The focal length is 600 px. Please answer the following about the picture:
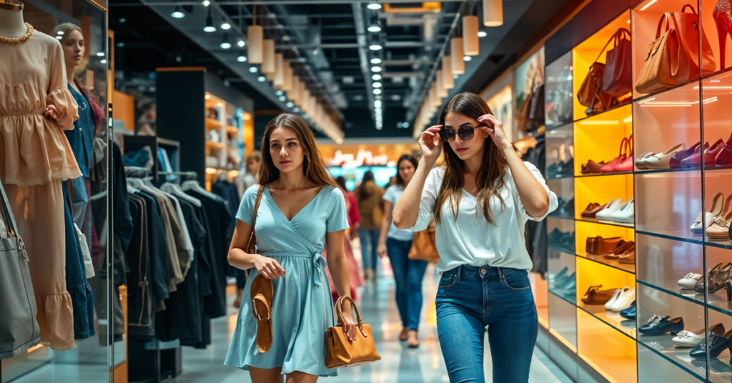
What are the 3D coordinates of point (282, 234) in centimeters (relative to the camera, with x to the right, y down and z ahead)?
(-31, 16, 224)

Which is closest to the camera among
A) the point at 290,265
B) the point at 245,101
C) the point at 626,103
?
the point at 290,265

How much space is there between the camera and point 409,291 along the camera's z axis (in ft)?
17.1

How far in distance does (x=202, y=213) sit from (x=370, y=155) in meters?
16.4

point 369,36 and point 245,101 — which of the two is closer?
point 369,36

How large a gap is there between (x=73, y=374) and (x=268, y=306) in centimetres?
172

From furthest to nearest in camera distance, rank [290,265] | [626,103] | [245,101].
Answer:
1. [245,101]
2. [626,103]
3. [290,265]

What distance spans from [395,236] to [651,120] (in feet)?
8.21

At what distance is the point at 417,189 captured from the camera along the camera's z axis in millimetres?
2094

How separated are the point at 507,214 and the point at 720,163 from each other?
1063 mm

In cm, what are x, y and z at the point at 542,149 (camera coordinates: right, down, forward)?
(154, -37, 522)

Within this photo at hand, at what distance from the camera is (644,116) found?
3207 mm

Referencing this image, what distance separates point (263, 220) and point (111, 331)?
146cm

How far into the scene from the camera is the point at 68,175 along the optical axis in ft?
7.79

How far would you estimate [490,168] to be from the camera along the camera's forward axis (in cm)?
214

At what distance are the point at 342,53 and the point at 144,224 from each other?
26.8 ft

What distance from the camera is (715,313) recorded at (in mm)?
2699

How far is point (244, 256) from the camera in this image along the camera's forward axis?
2191 mm

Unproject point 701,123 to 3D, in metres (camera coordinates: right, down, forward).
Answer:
(1.42, -0.29, 2.52)

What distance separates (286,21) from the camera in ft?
26.9

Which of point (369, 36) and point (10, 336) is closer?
point (10, 336)

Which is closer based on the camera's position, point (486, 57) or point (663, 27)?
point (663, 27)

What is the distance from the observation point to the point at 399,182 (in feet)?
18.2
